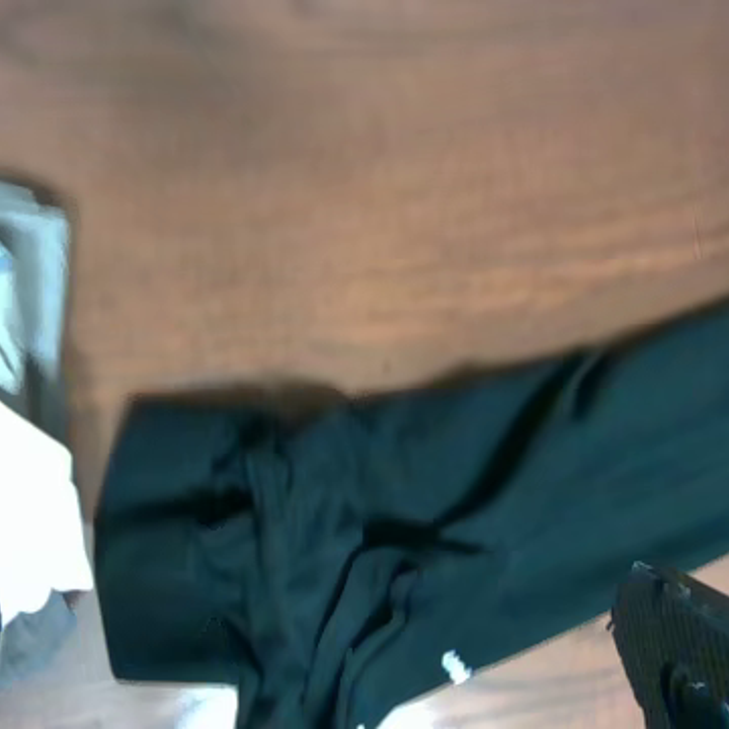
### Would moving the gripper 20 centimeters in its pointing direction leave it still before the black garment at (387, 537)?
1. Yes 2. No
1.

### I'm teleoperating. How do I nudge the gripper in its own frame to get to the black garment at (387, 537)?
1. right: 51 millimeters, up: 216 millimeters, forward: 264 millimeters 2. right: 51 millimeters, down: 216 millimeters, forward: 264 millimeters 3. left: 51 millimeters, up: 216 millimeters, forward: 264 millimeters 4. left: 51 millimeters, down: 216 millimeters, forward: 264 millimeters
2.

